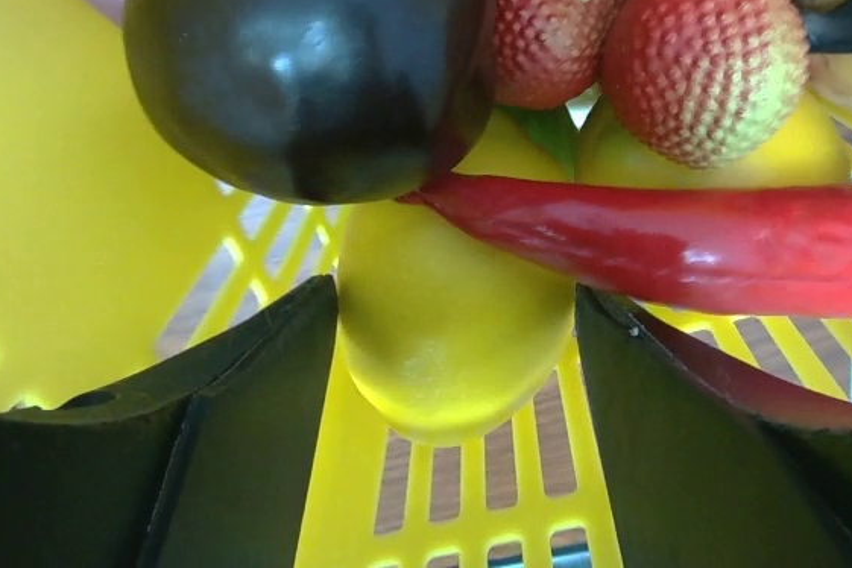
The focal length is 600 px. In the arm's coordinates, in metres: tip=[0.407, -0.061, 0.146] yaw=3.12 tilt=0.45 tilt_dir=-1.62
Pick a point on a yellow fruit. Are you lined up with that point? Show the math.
Yellow fruit: at (447, 357)
Where the gripper would land: (453, 284)
Gap right in the picture: about -0.001 m
Gap up in the picture: about -0.002 m
Picture right, in the arm's axes = (cos(yaw), sin(yaw)) = (cos(3.12), sin(3.12)) = (-1.000, 0.022)
Picture up, in the arm's axes = (-sin(yaw), cos(yaw)) = (-0.022, -1.000)
Move = gap right * picture right + gap up * picture up = -0.001 * (-1.000, 0.022) + (-0.002) * (-0.022, -1.000) = (0.001, 0.002) m
New position = tip + move = (0.407, -0.061) + (0.001, 0.002) = (0.408, -0.059) m
Length of the move = sqrt(0.001^2 + 0.002^2) = 0.002 m
Lined up (within 0.02 m)? 0.002 < 0.02, so yes
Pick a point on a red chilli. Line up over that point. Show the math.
Red chilli: at (691, 240)
Where the gripper would land: (453, 284)
Gap right in the picture: about 0.037 m
Gap up in the picture: about 0.035 m
Picture right, in the arm's axes = (cos(yaw), sin(yaw)) = (cos(3.12), sin(3.12)) = (-1.000, 0.022)
Picture up, in the arm's axes = (-sin(yaw), cos(yaw)) = (-0.022, -1.000)
Move = gap right * picture right + gap up * picture up = 0.037 * (-1.000, 0.022) + 0.035 * (-0.022, -1.000) = (-0.038, -0.034) m
New position = tip + move = (0.407, -0.061) + (-0.038, -0.034) = (0.369, -0.095) m
Length of the move = sqrt((-0.038)^2 + (-0.034)^2) = 0.051 m
Lined up already (within 0.02 m)? 0.051 >= 0.02, so no
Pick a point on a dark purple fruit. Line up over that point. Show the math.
Dark purple fruit: at (302, 22)
Where the gripper would land: (453, 284)
Gap right in the picture: about -0.019 m
Gap up in the picture: about 0.069 m
Picture right, in the arm's axes = (cos(yaw), sin(yaw)) = (cos(3.12), sin(3.12)) = (-1.000, 0.022)
Picture up, in the arm's axes = (-sin(yaw), cos(yaw)) = (-0.022, -1.000)
Move = gap right * picture right + gap up * picture up = -0.019 * (-1.000, 0.022) + 0.069 * (-0.022, -1.000) = (0.017, -0.069) m
New position = tip + move = (0.407, -0.061) + (0.017, -0.069) = (0.424, -0.130) m
Length of the move = sqrt(0.017^2 + (-0.069)^2) = 0.071 m
Lined up already (within 0.02 m)? 0.071 >= 0.02, so no
